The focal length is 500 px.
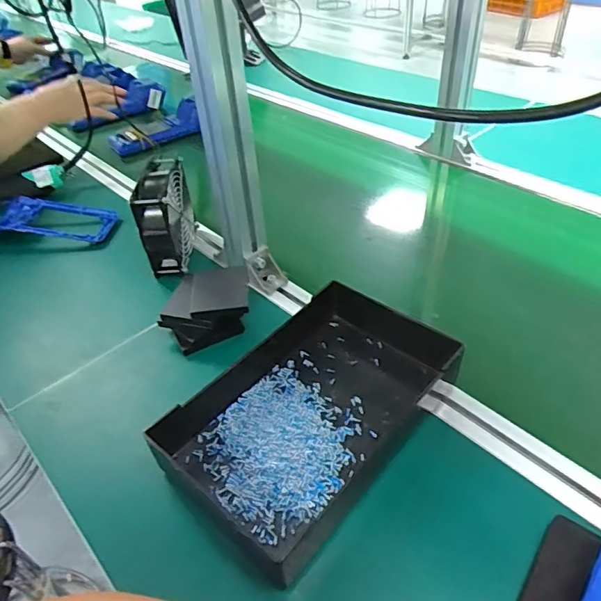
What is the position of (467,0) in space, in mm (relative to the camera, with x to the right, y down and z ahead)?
(235, -424, 709)

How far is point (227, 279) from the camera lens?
607mm

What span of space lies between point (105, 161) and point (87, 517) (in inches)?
26.98

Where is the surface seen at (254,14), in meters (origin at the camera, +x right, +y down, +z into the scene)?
(-0.130, -0.805, 1.413)

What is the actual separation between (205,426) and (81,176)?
25.78 inches

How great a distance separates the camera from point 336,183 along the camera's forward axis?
92.0 centimetres

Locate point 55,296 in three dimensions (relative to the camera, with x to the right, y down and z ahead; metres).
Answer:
(-0.398, -0.006, 0.814)

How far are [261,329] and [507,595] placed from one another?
1.165 ft

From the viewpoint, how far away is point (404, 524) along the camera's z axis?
402 mm

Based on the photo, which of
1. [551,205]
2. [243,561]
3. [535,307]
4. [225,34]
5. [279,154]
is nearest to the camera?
[243,561]

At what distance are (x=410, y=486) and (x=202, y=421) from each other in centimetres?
19.3

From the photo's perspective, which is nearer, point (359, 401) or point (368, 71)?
point (359, 401)

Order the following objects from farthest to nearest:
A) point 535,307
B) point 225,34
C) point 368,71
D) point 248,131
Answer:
point 368,71 → point 535,307 → point 248,131 → point 225,34

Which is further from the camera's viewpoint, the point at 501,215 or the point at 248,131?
the point at 501,215

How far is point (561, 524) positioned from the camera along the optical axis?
1.267ft

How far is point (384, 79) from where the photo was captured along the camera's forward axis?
153.3cm

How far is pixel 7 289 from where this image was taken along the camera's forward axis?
0.736 m

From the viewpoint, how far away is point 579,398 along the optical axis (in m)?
0.493

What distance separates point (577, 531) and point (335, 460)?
0.191 m

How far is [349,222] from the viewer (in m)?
0.885

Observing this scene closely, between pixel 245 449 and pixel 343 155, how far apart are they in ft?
2.242

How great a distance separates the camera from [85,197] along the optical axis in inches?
36.66

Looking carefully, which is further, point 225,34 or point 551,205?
point 551,205
